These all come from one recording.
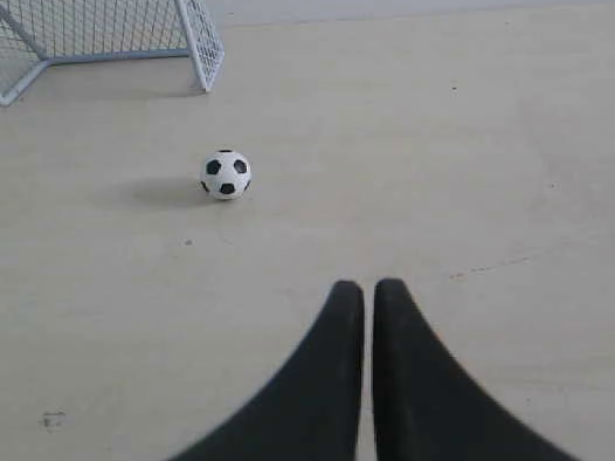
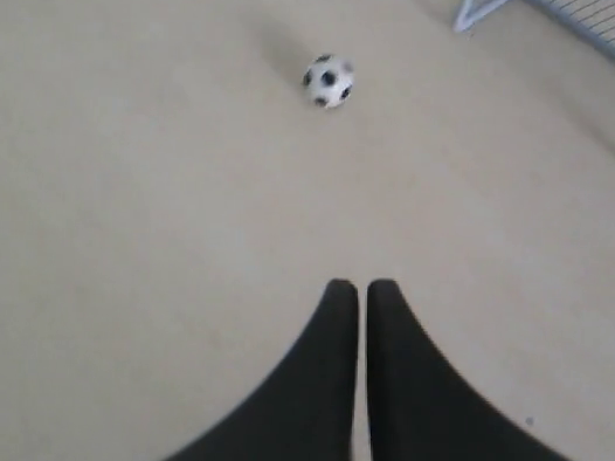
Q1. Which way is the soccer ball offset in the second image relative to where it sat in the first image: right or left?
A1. Right

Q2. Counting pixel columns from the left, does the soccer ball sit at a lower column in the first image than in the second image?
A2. Yes

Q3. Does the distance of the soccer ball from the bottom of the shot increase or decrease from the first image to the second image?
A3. Increase

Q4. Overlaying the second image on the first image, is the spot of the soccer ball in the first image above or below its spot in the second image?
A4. Below

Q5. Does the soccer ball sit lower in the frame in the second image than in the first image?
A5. No

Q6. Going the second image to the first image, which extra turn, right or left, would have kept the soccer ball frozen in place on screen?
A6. Left

